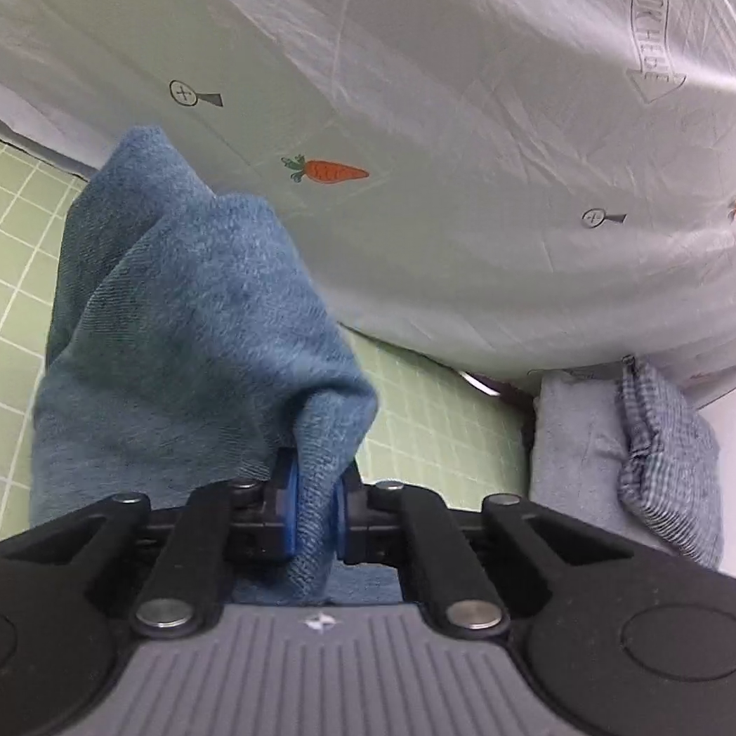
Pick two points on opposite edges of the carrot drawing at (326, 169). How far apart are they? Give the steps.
True size ≈ 6.7 cm
Edges: (289, 168), (368, 172)
Apparent size = √((368 − 289)² + (172 − 168)²) = 79 px
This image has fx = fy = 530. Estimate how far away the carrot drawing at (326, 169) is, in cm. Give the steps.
Depth = focal length × true size / apparent size = 530 × 6.7 / 79 = 44.9 cm
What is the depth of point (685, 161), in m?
0.395
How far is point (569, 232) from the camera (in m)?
0.469
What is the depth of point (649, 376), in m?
0.570
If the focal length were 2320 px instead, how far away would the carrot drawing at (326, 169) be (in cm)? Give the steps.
Depth = focal length × true size / apparent size = 2320 × 6.7 / 79 = 196.8 cm
